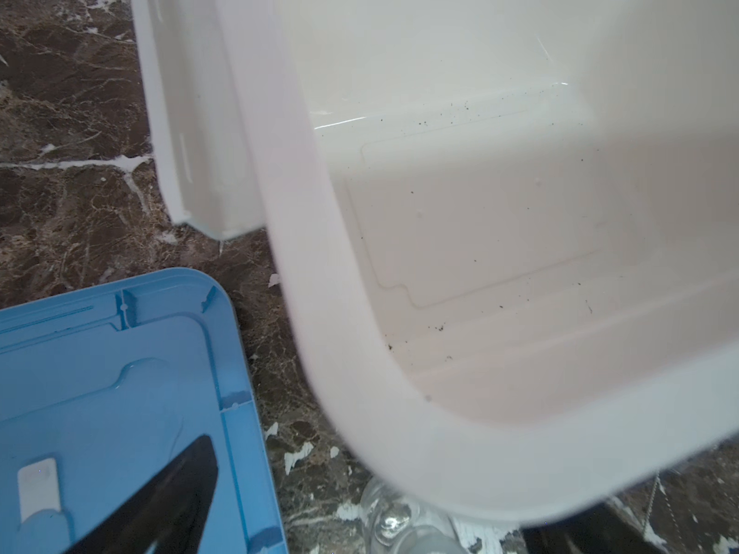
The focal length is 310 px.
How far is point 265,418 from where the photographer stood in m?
0.20

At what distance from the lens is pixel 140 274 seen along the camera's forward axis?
213 mm

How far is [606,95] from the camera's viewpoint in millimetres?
285

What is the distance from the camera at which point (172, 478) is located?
0.07 meters

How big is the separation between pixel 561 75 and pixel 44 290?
449mm

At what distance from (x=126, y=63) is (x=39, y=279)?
0.593 ft

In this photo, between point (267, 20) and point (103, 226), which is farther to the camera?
point (103, 226)

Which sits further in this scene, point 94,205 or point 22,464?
point 94,205

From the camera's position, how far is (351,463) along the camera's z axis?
0.655 feet

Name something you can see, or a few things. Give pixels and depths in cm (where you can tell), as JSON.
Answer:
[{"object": "empty white bin", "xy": [360, 335], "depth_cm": 5.2}, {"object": "small clear beaker", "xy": [388, 523]}]

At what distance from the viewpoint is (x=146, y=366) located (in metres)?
0.19

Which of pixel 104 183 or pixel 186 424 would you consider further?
pixel 104 183

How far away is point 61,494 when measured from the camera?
0.558 ft

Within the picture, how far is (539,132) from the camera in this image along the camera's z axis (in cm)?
28.7

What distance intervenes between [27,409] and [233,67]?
0.786ft

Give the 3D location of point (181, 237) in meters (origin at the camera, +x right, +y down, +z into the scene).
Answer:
(-0.138, -0.027, 0.224)

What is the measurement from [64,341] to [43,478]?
0.07 metres

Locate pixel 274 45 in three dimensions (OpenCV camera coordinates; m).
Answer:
(-0.020, -0.044, 0.063)
